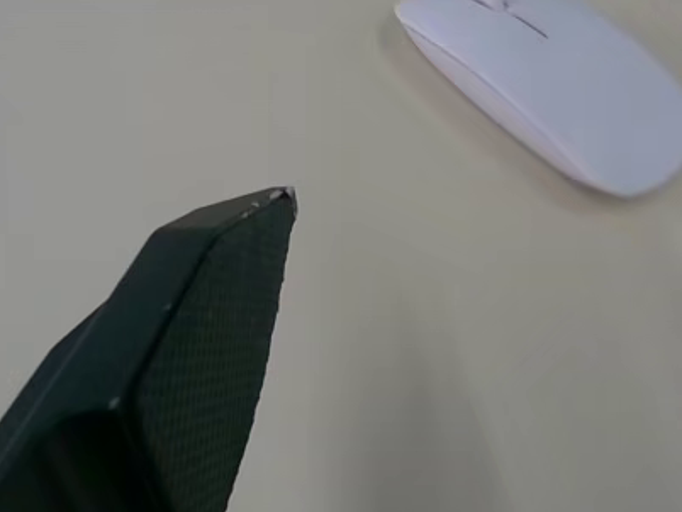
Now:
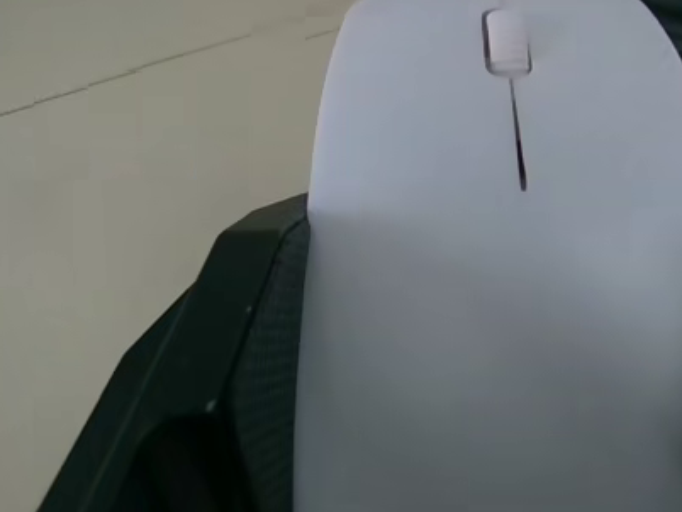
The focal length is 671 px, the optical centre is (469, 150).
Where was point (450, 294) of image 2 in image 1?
out of view
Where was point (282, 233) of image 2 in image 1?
on the gripper
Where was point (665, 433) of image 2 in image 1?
out of view
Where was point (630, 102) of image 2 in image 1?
out of view
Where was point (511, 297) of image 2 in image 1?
out of view
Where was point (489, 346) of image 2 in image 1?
out of view
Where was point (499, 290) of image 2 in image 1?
out of view
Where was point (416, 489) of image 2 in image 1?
out of view
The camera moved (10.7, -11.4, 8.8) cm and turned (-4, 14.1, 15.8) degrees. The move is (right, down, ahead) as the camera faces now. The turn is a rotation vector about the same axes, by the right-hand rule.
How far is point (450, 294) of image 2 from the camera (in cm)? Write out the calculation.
Match in image 1: out of view, so can't triangulate
Depth ≈ 7.9 cm
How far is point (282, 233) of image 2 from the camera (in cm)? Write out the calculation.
Match in image 1: it moves with the camera, so can't triangulate
Depth ≈ 7.8 cm
